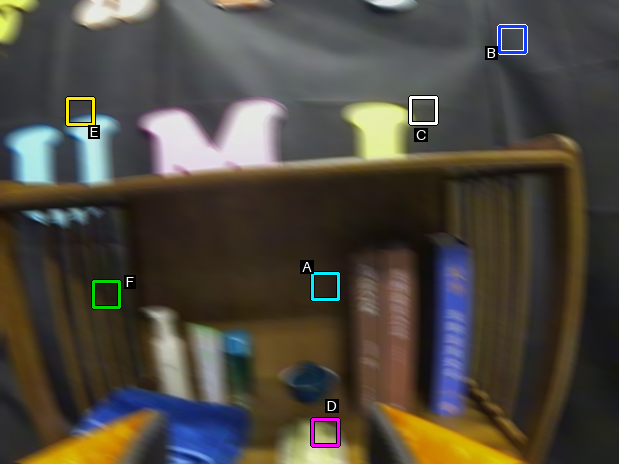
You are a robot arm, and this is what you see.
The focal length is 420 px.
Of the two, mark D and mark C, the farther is mark C.
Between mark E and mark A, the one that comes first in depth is mark A.
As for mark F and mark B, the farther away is mark B.
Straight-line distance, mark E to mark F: 65cm.
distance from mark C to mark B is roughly 39cm
